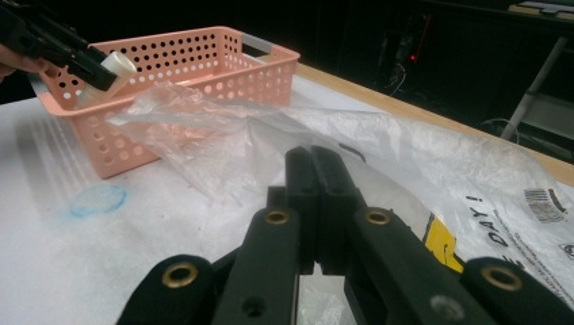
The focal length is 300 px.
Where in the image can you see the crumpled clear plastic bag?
[224, 127]

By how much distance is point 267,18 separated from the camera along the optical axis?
4.181 feet

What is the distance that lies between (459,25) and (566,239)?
61.92 inches

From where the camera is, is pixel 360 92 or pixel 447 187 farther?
pixel 360 92

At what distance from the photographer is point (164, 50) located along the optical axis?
0.473m

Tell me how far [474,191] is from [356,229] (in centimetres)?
28.8

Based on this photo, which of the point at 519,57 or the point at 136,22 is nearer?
the point at 136,22

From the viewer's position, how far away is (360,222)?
0.071 m

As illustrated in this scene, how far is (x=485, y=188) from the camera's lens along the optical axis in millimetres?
300

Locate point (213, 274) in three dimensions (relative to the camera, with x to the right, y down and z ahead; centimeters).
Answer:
(-1.4, 2.2, 5.8)

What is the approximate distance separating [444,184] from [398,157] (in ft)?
0.185

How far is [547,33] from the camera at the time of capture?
2.484 ft

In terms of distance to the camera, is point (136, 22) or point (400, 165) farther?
point (136, 22)

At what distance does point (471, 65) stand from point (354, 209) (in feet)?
5.710

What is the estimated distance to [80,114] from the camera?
0.255 m

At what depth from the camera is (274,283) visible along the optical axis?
52 mm

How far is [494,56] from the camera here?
1.373 m

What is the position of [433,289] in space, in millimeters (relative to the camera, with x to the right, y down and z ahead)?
(25, 22, 51)
